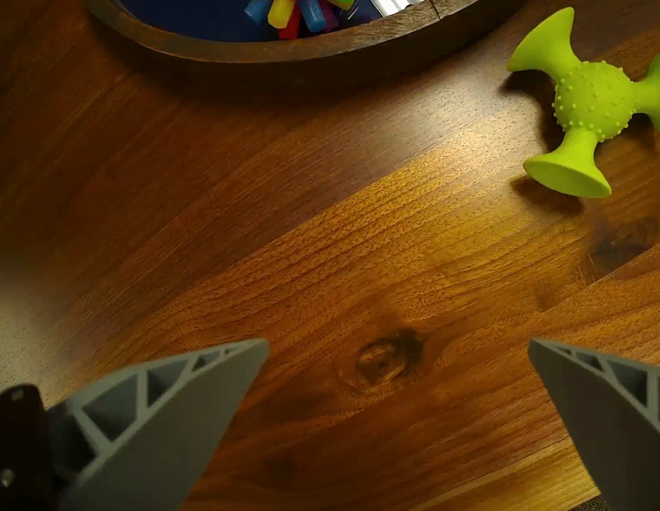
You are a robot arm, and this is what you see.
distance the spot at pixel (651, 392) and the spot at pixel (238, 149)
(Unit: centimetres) About 27 cm
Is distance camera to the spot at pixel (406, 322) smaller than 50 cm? Yes
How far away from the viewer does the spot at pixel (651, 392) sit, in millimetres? About 63 mm
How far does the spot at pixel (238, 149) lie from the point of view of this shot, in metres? About 0.28 m
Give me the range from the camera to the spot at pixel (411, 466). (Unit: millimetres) About 251 mm
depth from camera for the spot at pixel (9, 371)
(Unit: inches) About 13 in
